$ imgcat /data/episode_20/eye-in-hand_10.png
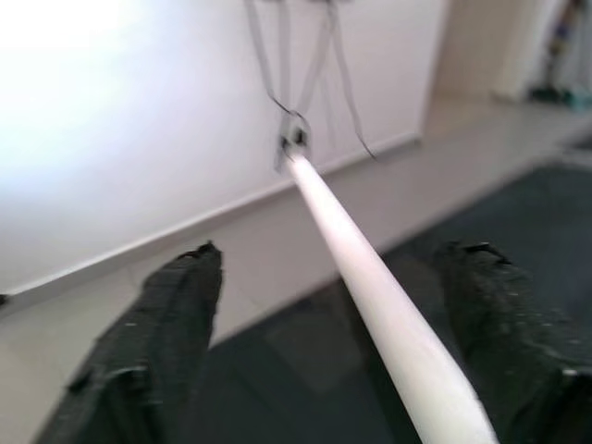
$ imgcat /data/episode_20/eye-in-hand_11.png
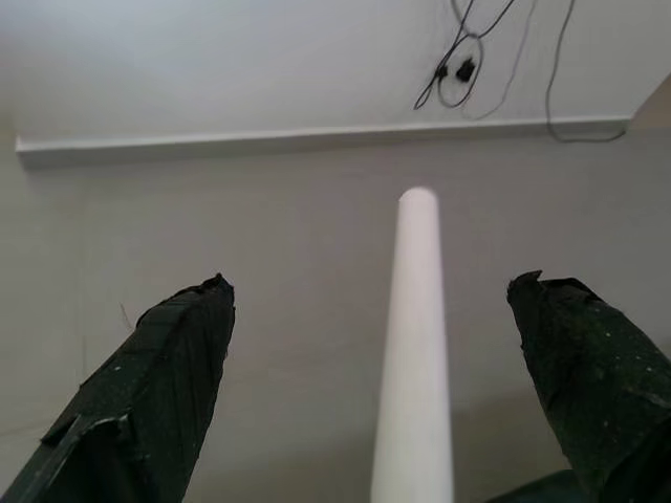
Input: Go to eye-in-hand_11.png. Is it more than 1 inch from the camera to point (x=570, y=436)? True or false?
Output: True
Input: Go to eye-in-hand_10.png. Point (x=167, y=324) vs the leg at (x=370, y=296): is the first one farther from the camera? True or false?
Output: False
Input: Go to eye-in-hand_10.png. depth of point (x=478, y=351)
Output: Point (x=478, y=351) sits about 3.0 inches away.
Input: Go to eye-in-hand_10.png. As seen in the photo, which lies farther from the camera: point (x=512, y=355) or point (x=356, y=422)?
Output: Point (x=356, y=422) is further away.
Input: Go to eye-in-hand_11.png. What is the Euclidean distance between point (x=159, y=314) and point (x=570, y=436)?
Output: Close to 3.1 inches.
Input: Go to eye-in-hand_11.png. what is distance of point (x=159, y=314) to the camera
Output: The camera is 3.1 inches from point (x=159, y=314).
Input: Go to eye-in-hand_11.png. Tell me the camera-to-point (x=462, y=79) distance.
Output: Estimated at 49.1 inches.
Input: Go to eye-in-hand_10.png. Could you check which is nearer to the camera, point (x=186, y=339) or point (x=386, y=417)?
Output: Point (x=186, y=339), by the look of it.
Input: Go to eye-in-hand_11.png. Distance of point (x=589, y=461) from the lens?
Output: It's roughly 2.8 inches from the lens.
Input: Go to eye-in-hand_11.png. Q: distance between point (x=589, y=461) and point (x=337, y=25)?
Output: 42.0 inches
